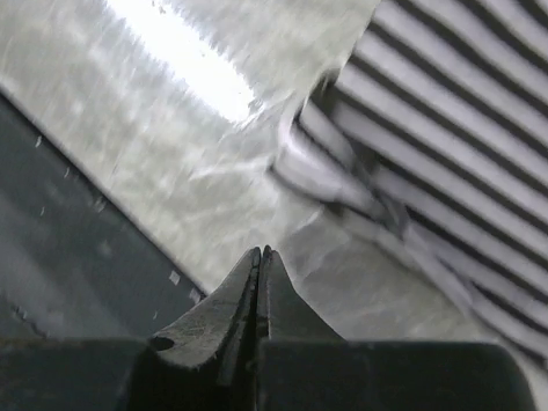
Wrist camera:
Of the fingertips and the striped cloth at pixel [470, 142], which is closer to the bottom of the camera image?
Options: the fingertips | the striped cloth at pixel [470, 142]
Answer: the fingertips
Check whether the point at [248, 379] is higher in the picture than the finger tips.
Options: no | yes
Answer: no
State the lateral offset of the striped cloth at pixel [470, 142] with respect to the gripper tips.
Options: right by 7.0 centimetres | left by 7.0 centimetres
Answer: right by 7.0 centimetres
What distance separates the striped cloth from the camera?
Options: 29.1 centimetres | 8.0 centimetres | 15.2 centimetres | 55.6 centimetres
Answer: 15.2 centimetres
